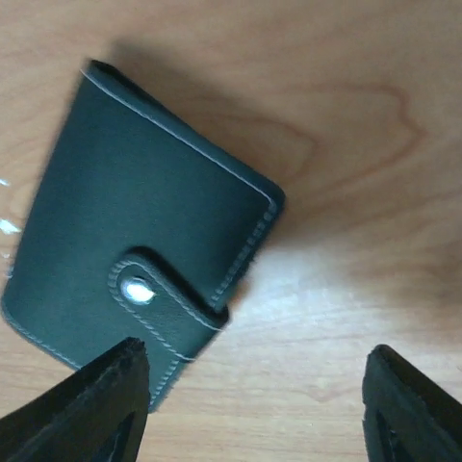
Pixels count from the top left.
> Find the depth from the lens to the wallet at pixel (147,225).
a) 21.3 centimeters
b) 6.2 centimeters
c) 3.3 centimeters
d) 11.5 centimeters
d
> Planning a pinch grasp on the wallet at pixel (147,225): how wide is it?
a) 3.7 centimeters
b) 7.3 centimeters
b
